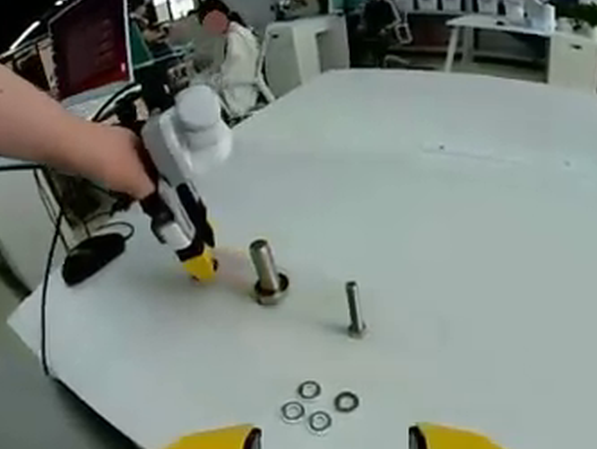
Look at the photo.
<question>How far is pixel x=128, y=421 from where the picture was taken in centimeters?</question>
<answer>29 cm.</answer>
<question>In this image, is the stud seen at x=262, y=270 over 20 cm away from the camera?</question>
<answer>Yes.</answer>
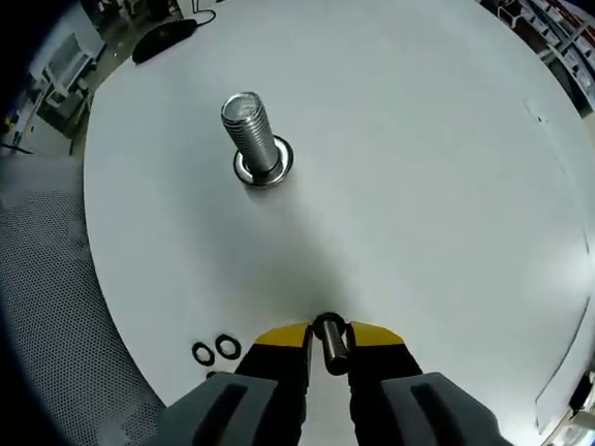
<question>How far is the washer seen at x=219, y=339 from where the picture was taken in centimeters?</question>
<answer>13 cm.</answer>
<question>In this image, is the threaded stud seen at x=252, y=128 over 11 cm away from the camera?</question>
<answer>No.</answer>
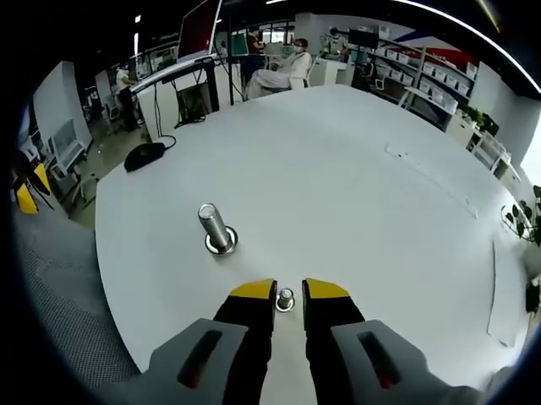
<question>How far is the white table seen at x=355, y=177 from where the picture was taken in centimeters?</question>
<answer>28 cm.</answer>
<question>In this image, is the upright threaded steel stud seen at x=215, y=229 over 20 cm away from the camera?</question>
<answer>No.</answer>
